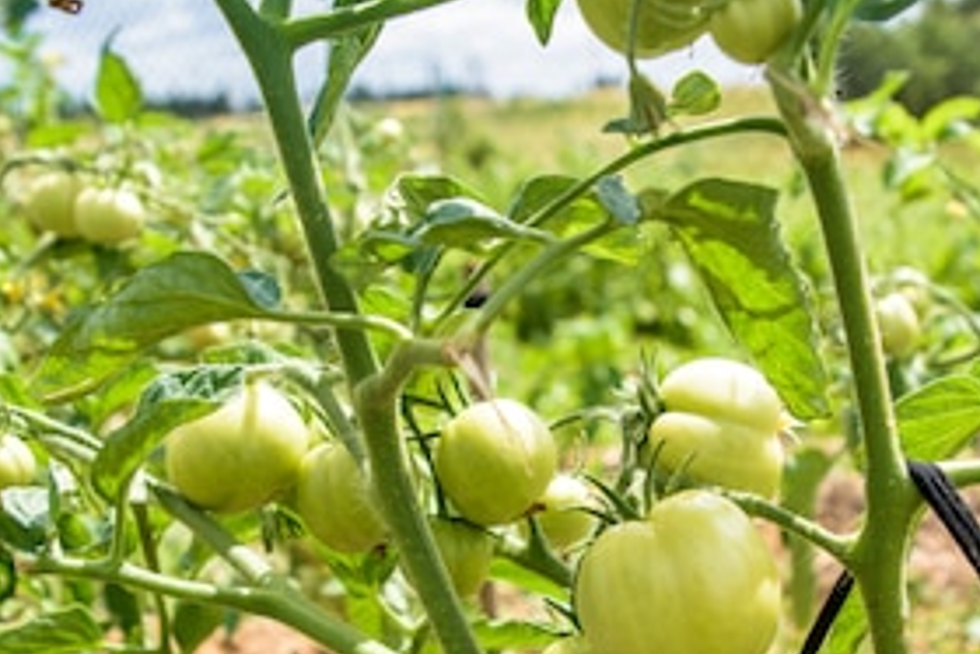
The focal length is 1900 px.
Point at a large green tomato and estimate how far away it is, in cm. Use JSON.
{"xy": [680, 592], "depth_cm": 60.8}
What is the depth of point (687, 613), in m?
0.61
